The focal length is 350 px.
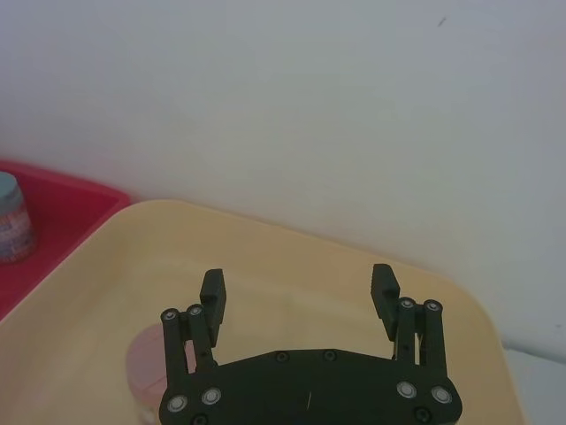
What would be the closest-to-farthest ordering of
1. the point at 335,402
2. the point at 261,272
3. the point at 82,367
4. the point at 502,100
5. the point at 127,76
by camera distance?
the point at 335,402 → the point at 502,100 → the point at 82,367 → the point at 127,76 → the point at 261,272

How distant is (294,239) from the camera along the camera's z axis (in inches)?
12.91

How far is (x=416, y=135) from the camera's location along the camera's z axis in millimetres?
275

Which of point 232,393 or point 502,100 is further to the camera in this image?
point 502,100

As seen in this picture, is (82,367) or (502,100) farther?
(82,367)

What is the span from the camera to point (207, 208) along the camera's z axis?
0.339 meters

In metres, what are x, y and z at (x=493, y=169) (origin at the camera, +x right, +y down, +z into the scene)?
(0.165, -0.034, 0.273)

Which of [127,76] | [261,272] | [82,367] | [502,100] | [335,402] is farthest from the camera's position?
[261,272]

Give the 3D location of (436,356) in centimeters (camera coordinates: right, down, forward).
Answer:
(5.5, 5.3, 12.6)

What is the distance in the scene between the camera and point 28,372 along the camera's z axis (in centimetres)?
23.9

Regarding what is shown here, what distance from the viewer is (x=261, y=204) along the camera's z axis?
34.8 centimetres

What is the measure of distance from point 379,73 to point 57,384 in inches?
13.07

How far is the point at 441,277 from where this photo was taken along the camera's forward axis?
1.023 ft

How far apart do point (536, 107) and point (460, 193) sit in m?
0.082

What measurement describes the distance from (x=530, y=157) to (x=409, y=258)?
0.136 metres

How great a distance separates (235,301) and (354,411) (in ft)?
0.866

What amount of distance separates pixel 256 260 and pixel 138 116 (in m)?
0.179

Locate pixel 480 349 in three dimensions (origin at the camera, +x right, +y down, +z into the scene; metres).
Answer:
(0.175, 0.122, 0.306)

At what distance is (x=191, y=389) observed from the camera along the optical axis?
0.347 feet

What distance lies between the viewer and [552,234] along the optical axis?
0.946 ft

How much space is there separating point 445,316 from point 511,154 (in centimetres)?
15.7

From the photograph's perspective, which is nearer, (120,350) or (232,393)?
(232,393)

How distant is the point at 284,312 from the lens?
0.335 m
